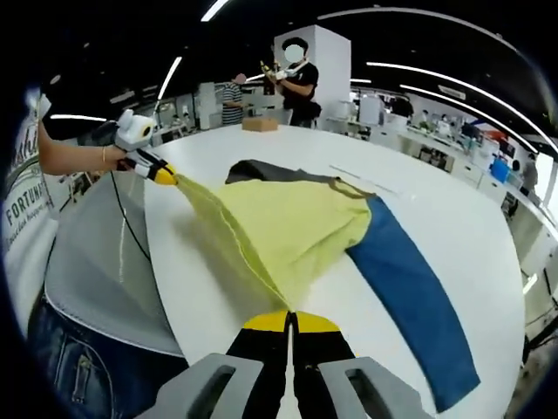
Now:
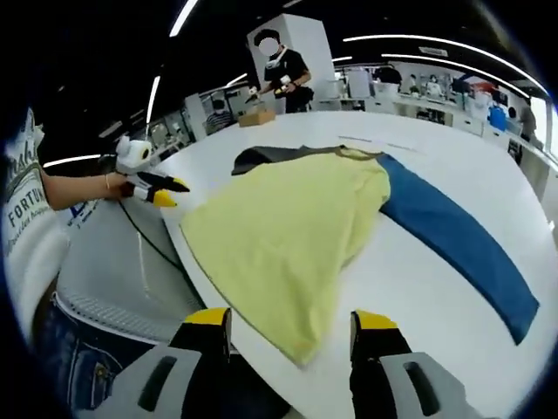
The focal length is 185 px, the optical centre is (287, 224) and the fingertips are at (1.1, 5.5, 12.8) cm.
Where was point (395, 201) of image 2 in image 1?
[366, 246]
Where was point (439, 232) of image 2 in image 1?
[395, 287]
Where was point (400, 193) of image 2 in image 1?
[374, 239]
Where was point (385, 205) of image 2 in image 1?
[354, 247]
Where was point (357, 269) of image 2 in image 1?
[305, 307]
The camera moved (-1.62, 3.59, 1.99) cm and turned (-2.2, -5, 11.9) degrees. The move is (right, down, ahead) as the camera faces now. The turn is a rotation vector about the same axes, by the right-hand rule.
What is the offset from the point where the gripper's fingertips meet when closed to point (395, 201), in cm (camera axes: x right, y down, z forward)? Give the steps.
Same point in image 1: (366, 246)
Lens distortion: too large to triangulate
Estimated depth ≈ 25.6 cm
Right of the camera ≈ 17.1 cm
Down from the camera ≈ -3.7 cm
From the fingertips = (right, down, depth) − fingertips = (17.1, -3.7, 25.6) − (1.1, 5.5, 12.8) = (16.0, -9.2, 12.8) cm
Between the fingers? no
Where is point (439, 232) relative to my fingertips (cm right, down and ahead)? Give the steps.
Same point in image 1: (395, 287)
Lens distortion: too large to triangulate
Estimated depth ≈ 19.0 cm
Right of the camera ≈ 20.8 cm
Down from the camera ≈ 1.1 cm
From the fingertips = (right, down, depth) − fingertips = (20.8, 1.1, 19.0) − (1.1, 5.5, 12.8) = (19.7, -4.4, 6.2) cm
Between the fingers? no
